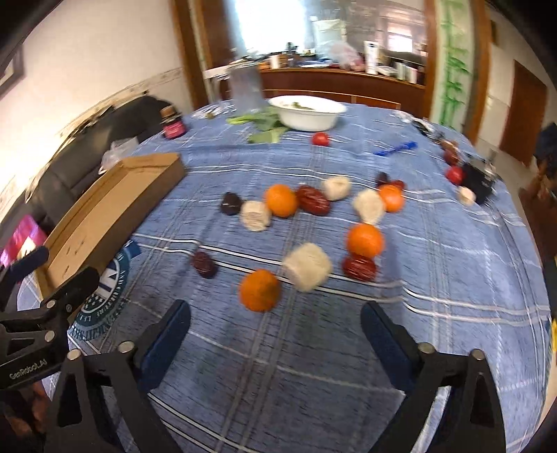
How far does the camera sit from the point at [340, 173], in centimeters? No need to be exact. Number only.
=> 28
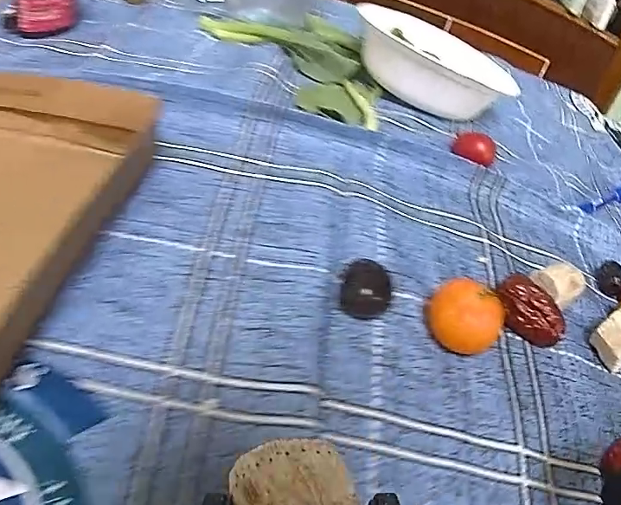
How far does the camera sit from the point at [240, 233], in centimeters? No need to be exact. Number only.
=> 26
